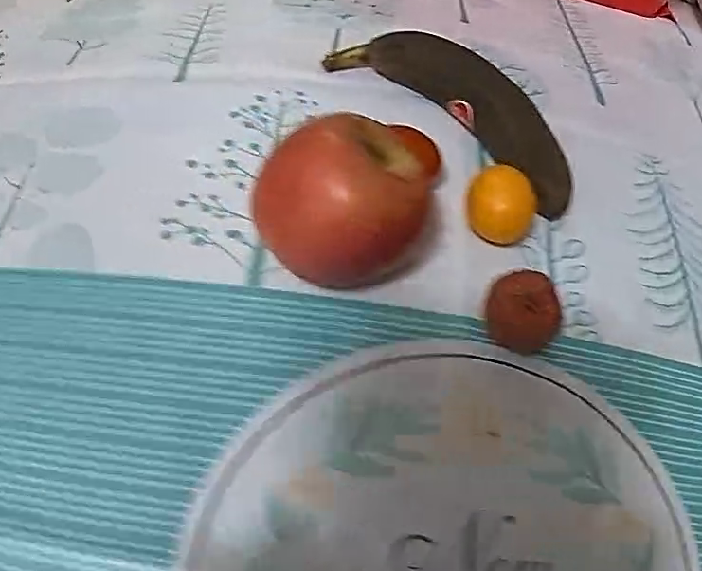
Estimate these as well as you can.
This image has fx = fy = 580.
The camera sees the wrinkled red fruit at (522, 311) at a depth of 20.9 cm.
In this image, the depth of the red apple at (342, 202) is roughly 19.4 cm.
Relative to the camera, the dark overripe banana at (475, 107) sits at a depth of 27.8 cm.
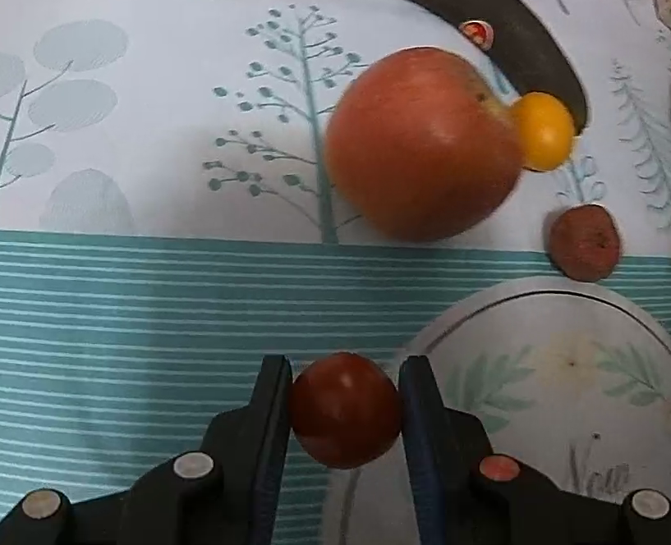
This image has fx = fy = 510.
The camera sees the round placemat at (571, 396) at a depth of 18.0 cm.
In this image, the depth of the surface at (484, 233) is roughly 19.7 cm.
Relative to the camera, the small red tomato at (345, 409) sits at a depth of 10.4 cm.
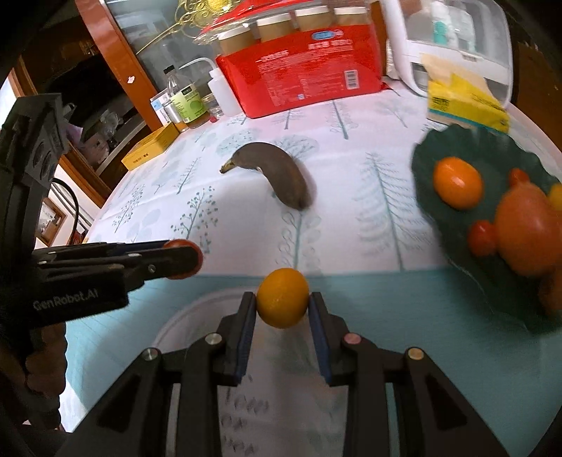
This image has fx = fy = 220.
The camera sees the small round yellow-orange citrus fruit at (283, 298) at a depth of 11.0 cm.
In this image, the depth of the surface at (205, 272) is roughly 18.9 cm.
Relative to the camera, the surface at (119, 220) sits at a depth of 33.5 cm.
